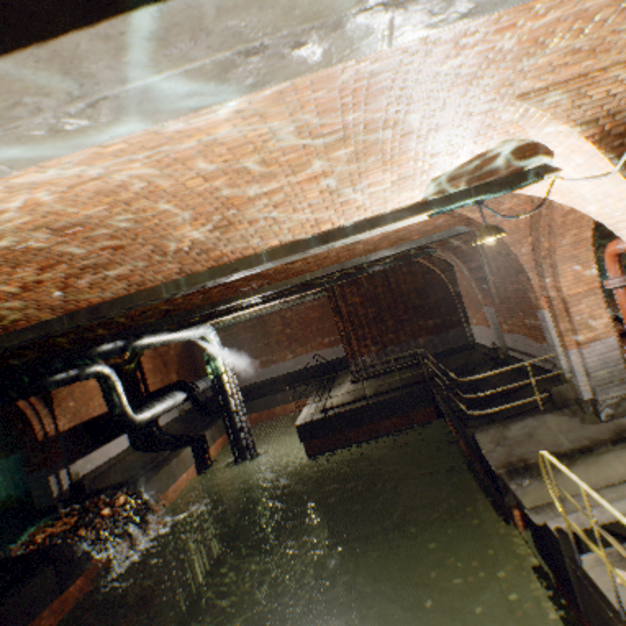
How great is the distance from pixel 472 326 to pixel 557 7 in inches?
719

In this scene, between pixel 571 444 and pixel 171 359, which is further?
pixel 171 359

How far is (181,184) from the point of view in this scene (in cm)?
387

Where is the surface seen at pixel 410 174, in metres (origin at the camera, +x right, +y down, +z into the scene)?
(0.99, -1.40, 5.15)

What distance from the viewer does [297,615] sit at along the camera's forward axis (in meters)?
16.8

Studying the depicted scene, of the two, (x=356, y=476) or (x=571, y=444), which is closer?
(x=571, y=444)

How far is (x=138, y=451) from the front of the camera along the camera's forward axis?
21356mm

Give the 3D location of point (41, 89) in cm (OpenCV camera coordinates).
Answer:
(-66, -55, 128)

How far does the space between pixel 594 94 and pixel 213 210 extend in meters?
3.46

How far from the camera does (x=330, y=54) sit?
152 cm

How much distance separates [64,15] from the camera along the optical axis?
3.62 feet

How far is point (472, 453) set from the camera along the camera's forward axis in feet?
40.1

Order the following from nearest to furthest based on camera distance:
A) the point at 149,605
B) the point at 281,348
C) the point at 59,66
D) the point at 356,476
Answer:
the point at 59,66 < the point at 149,605 < the point at 356,476 < the point at 281,348

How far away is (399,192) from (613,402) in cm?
711

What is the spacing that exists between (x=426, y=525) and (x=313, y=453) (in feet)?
14.9

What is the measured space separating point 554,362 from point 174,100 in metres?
11.2

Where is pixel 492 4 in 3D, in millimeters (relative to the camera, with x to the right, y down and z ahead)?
(534, -919, 1488)

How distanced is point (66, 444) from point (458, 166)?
1618cm

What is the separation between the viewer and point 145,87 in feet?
4.62

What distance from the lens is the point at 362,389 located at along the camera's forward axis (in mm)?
20360

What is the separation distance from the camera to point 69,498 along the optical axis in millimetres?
16657

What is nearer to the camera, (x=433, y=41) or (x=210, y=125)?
(x=433, y=41)

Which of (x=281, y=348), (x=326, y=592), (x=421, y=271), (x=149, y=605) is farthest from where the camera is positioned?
(x=281, y=348)
